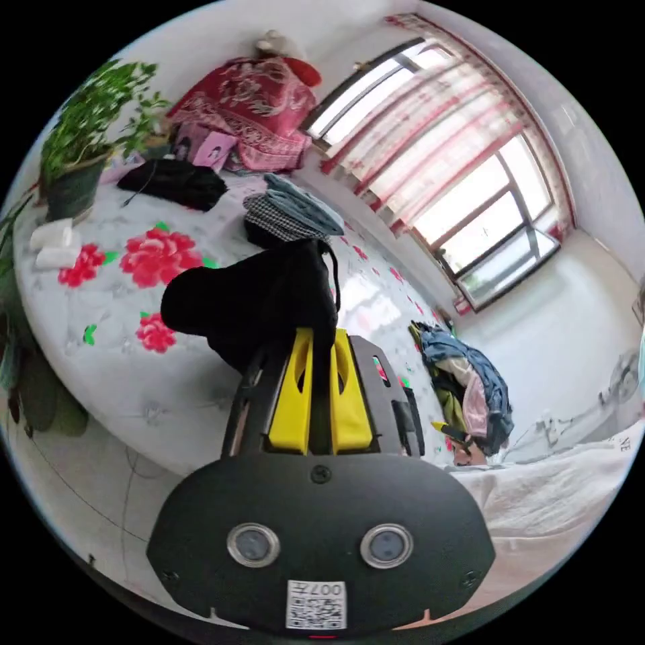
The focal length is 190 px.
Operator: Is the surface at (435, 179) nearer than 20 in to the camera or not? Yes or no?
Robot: No
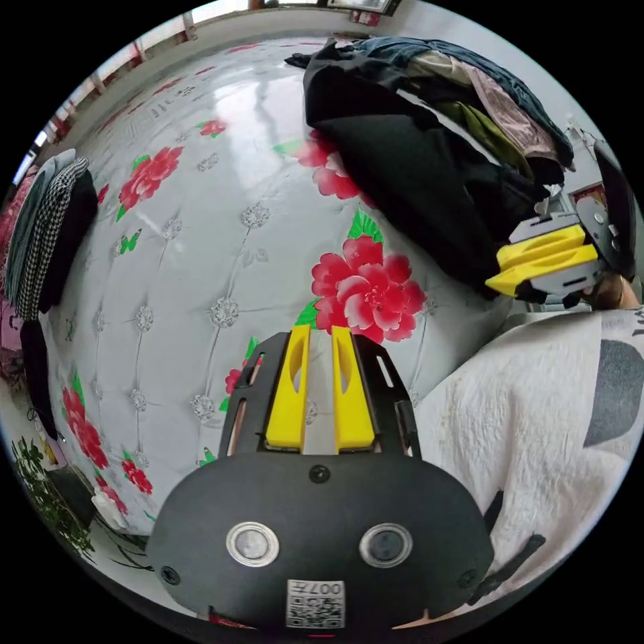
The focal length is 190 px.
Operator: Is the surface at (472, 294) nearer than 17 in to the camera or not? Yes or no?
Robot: Yes
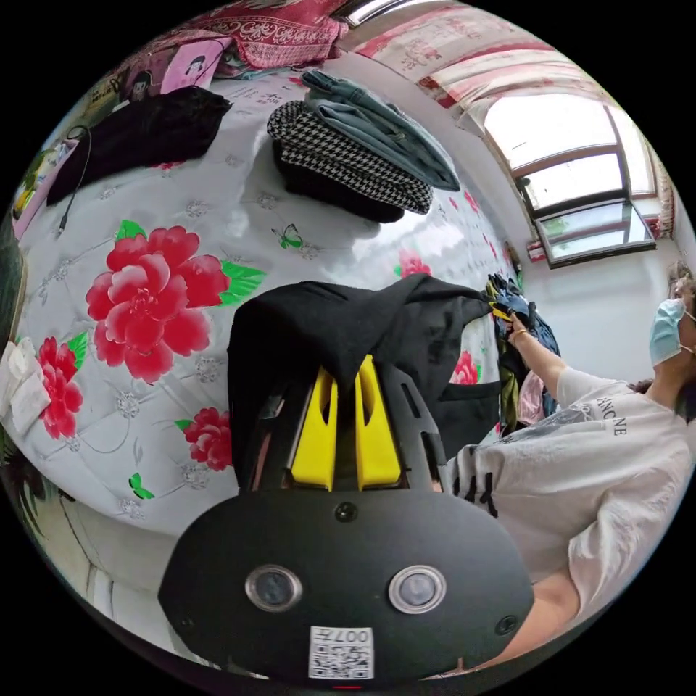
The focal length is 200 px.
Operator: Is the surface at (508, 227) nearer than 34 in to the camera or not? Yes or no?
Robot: No
